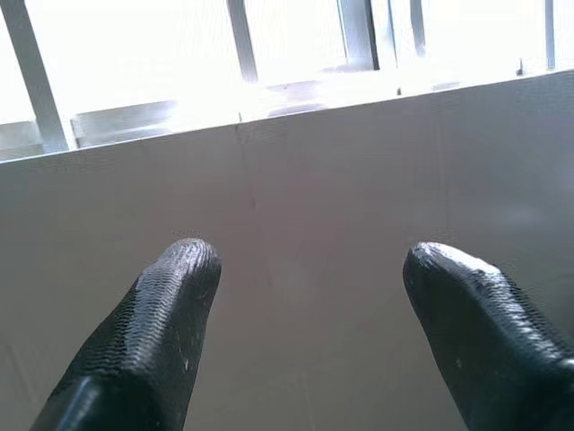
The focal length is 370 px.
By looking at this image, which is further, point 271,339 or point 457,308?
point 271,339

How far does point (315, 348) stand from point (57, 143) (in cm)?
28.3

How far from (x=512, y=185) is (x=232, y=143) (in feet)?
1.01

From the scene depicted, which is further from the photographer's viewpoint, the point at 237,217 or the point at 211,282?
the point at 237,217

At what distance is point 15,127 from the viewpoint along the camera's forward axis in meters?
0.29

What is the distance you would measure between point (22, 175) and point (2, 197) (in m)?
0.02

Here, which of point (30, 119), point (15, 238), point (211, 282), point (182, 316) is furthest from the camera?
point (30, 119)

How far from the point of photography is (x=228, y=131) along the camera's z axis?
0.28m

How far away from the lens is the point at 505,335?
6.2cm

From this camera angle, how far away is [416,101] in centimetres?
33.6

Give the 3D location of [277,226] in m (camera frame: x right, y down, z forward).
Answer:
(-0.011, 0.010, 0.309)

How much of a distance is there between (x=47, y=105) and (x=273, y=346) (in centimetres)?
27.3

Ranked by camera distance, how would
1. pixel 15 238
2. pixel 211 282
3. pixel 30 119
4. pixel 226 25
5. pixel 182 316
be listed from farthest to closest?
pixel 226 25
pixel 30 119
pixel 15 238
pixel 211 282
pixel 182 316

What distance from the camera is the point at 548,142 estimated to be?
404mm

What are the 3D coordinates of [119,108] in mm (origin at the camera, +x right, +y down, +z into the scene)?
(-154, -96, 327)

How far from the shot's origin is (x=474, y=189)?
0.38m

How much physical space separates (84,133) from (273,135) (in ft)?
0.56

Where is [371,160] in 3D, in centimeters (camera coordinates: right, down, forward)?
(7.3, -4.9, 32.9)

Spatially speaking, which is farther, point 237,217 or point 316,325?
point 316,325

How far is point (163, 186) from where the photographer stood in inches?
10.79

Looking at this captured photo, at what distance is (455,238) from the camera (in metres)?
0.38

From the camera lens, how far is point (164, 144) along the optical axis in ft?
0.89

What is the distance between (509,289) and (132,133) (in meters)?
0.34
